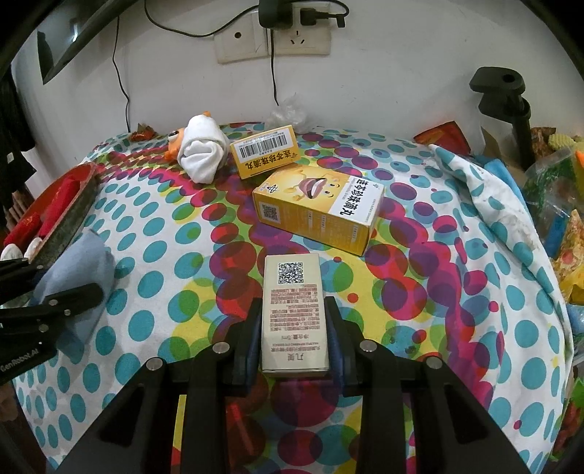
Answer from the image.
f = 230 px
[request] What's the z-distance of the point at <448, 239> from the camera?
[reply] The camera is 14.9 centimetres from the point at <448, 239>.
[request] distance from camera to the QR code seen at <291, 273>?
[reply] 10.6 centimetres from the camera.
[request] Depth ordering question: the point at <408, 186> in front of the point at <367, 138> relative to the camera? Answer yes or no.
[reply] yes
[request] depth check: the point at <348, 158> vs the point at <325, 127>, which is farther
[reply] The point at <325, 127> sits farther back.
[request] Depth estimate for the point at <205, 250>, please.
[reply] Its depth is about 15.9 centimetres.
[request] Tell me the distance between the point at <448, 239> and the point at <408, 186>.
[reply] That's roughly 7.5 centimetres.
